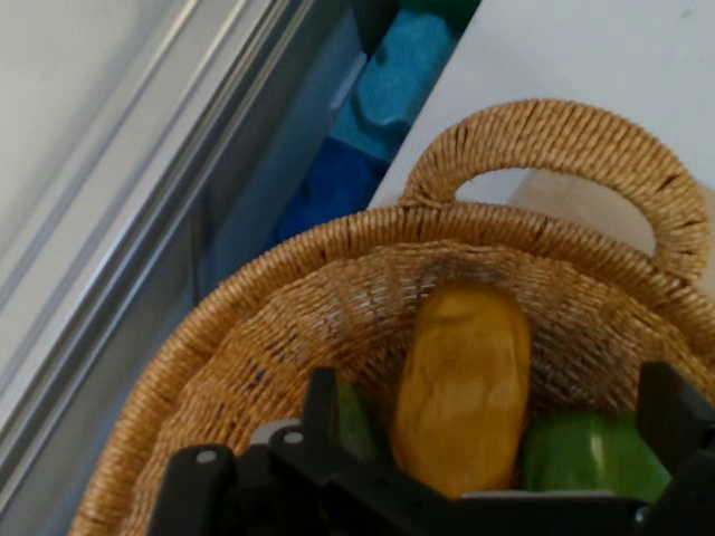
- Find the basket. Give the pixel, then the depth in cm.
- x=279, y=334, 29.7 cm
- How much more remote from the camera is point x=45, y=39 than point x=282, y=286? Use cm.
- 12.6 cm
